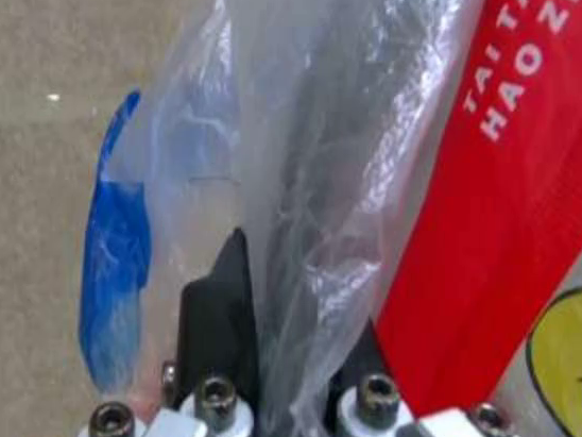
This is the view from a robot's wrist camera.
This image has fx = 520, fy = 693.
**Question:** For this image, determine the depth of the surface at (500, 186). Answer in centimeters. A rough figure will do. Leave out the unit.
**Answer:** 9

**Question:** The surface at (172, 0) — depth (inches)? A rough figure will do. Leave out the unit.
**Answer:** 32

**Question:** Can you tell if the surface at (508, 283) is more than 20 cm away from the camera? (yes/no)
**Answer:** No

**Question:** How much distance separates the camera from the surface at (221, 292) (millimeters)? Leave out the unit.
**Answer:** 112

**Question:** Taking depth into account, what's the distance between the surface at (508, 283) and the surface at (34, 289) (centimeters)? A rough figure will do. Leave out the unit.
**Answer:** 53

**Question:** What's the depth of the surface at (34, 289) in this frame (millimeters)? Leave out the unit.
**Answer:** 517

